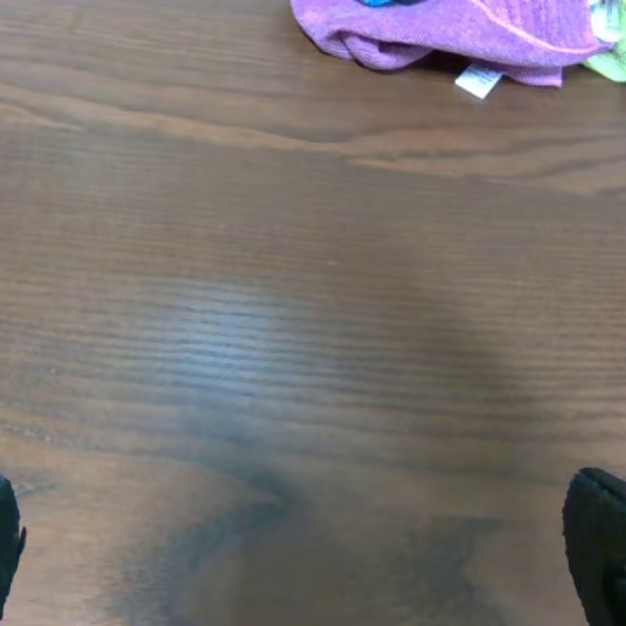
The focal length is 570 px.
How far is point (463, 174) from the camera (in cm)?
30.6
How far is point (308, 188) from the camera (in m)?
0.29
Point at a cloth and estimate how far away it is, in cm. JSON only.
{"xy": [531, 35], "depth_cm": 32.8}
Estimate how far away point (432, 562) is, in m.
0.19
